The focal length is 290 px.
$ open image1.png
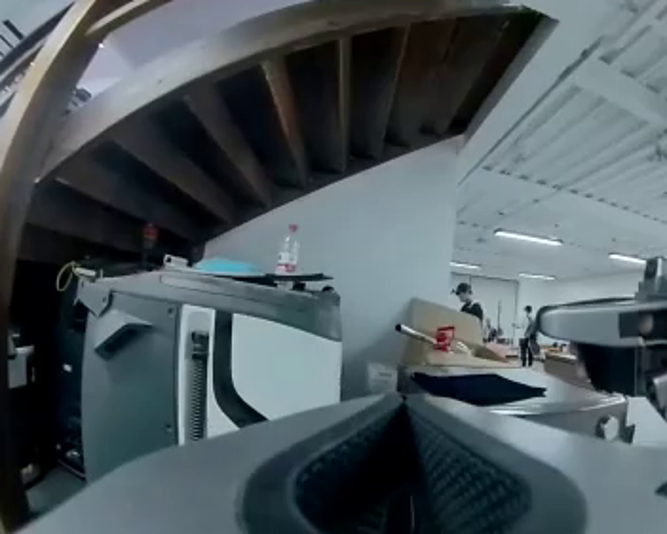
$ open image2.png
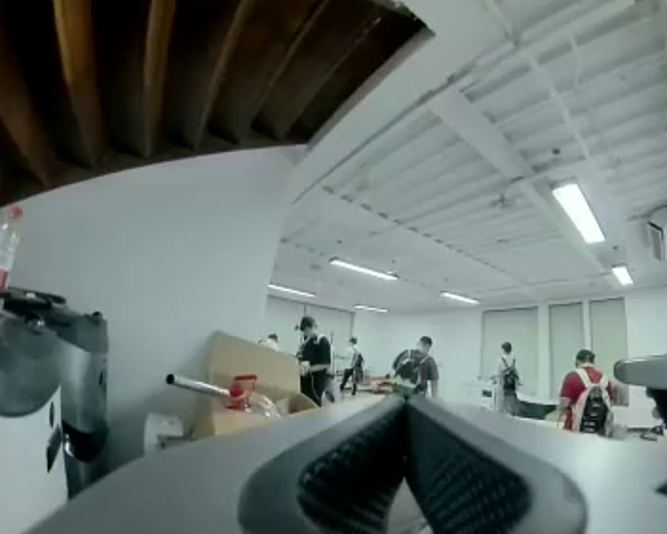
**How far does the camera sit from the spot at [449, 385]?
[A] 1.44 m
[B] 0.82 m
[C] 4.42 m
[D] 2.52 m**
[C]

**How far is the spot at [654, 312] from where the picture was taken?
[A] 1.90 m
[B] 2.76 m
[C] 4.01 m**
[B]

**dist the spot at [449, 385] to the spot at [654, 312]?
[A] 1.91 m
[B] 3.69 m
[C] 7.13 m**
[B]

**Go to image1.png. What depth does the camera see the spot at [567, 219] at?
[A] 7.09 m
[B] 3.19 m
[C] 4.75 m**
[B]

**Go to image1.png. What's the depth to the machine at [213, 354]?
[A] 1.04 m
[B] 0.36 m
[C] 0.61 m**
[C]

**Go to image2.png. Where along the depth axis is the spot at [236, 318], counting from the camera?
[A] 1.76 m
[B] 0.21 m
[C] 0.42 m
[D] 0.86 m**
[A]

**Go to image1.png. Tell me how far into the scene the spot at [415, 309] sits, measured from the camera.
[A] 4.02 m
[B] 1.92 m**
[B]

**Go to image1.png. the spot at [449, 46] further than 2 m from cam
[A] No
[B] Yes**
[A]

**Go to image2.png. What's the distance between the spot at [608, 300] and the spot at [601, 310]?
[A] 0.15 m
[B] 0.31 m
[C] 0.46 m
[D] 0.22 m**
[D]

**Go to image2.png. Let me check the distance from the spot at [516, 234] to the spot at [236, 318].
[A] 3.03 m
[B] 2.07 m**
[A]

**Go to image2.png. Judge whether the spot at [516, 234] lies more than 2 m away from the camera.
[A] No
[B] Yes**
[B]

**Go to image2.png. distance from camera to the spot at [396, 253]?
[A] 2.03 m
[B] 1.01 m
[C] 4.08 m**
[C]

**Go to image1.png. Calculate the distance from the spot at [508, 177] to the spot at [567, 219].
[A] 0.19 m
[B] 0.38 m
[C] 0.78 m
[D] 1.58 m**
[D]

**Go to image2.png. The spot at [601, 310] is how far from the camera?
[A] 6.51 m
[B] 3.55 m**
[B]

